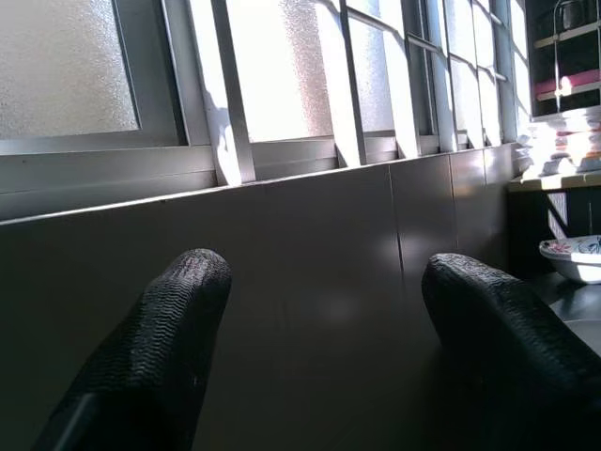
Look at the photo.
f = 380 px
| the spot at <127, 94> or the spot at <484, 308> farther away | the spot at <127, 94> |
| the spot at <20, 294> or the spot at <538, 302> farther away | the spot at <20, 294> |
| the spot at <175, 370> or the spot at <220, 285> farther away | the spot at <220, 285> |
